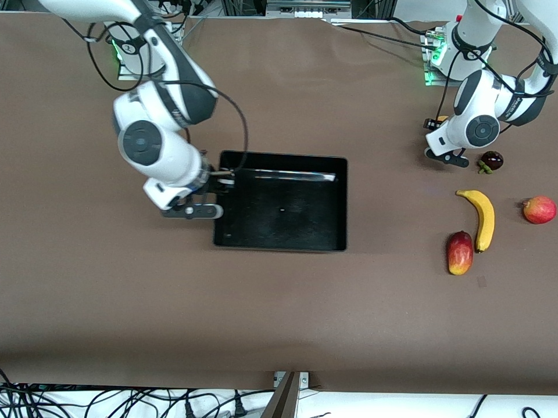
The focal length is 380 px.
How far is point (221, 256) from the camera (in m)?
1.066
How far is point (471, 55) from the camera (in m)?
1.169
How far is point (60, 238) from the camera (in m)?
1.086
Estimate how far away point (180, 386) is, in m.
0.965
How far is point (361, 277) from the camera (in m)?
1.049
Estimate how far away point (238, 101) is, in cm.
123.0
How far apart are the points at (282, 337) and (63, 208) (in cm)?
74.0
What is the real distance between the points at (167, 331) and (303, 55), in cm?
96.0
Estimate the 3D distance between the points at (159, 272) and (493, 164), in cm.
101.0
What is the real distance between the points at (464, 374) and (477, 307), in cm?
17.6
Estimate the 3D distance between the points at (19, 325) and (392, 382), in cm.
99.2
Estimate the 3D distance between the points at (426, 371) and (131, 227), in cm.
89.9
